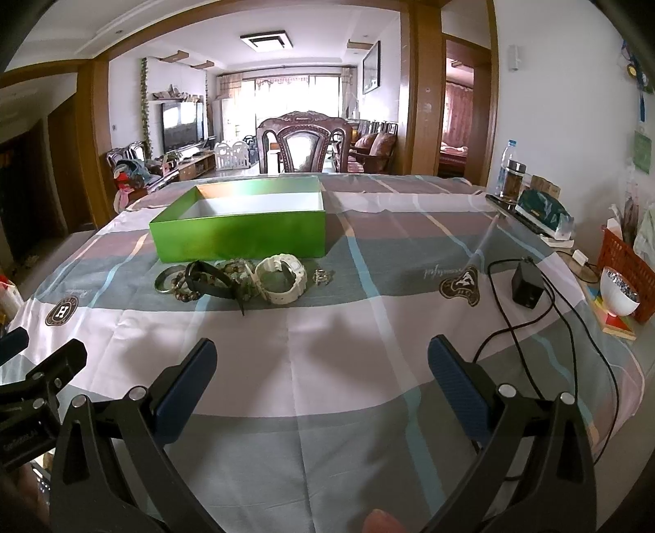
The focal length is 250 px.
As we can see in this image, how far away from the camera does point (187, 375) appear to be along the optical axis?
7.5cm

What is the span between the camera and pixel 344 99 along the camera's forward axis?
495.0cm

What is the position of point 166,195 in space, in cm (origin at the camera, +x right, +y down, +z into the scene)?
(-51.4, -23.1, 68.1)

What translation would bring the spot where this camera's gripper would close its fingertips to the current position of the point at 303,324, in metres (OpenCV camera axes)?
(-0.024, 0.025, 0.137)

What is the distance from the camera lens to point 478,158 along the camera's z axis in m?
2.59

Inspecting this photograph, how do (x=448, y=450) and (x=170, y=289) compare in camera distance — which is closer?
(x=448, y=450)

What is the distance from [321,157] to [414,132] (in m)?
1.42

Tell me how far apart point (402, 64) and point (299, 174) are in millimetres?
2129

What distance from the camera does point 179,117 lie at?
354.5 cm

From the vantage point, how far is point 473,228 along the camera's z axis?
0.49 metres

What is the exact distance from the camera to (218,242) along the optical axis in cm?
34.6

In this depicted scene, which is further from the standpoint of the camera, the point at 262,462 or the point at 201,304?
the point at 201,304

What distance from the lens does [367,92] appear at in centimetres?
378.1

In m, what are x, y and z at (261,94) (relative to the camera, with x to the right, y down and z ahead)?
(-1.475, -4.033, 4.784)

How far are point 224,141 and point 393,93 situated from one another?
380.5cm

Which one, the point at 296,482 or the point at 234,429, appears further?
the point at 234,429

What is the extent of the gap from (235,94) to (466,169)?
5.25m

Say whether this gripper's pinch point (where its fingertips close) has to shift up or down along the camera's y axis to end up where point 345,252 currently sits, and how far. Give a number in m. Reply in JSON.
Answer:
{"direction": "up", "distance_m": 0.058}

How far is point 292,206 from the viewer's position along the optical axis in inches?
20.52

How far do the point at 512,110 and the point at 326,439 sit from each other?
130.8 cm

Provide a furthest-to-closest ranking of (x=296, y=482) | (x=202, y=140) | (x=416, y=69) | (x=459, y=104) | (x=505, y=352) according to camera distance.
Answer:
(x=202, y=140), (x=459, y=104), (x=416, y=69), (x=505, y=352), (x=296, y=482)

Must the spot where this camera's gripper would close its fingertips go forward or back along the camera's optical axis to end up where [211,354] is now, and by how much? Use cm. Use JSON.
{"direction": "back", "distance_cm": 3.4}

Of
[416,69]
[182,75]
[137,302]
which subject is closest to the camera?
[137,302]

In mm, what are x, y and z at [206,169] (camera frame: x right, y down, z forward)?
(-2302, -1891, 4273)

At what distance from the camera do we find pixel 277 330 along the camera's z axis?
25.8 centimetres

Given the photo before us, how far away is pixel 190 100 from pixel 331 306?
5.54 m

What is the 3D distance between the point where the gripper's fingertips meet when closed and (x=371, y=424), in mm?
106
